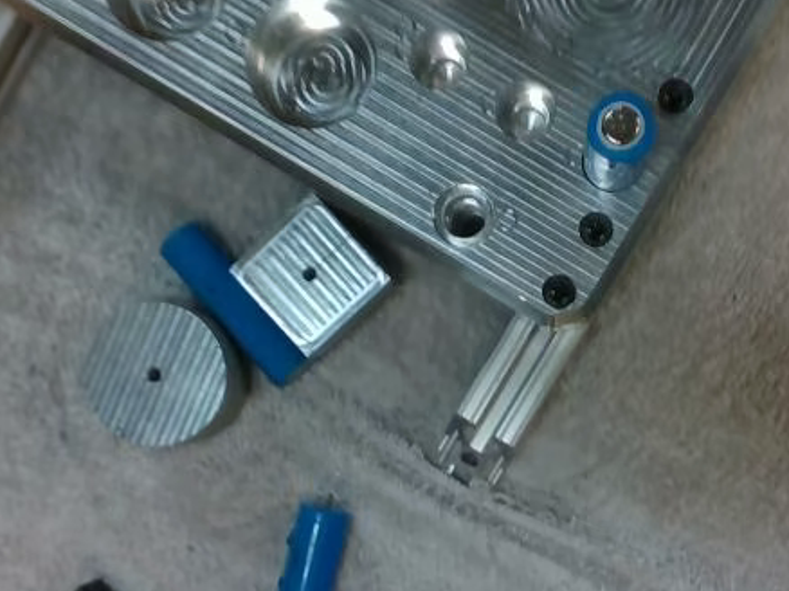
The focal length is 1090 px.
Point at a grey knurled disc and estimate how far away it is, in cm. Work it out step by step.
Pixel: (159, 373)
Edges: (105, 326), (217, 427)
Size in the image = √((217 - 105)² + (427 - 326)²) = 151 px
Actual size ≈ 5.1 cm
Distance from the camera = focal length × actual size / size in the image = 1090 × 5.1 / 151 = 36.8 cm
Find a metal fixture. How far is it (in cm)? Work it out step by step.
Pixel: (499, 406)
Edges: (477, 375), (538, 411)
Size in the image = √((538 - 477)² + (411 - 375)²) = 71 px
Actual size ≈ 2.4 cm
Distance from the camera = focal length × actual size / size in the image = 1090 × 2.4 / 71 = 36.8 cm
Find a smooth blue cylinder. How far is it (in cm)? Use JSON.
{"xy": [316, 545], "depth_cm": 38.8}
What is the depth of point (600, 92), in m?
0.334
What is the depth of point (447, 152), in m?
0.337
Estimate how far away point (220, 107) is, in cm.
34.2
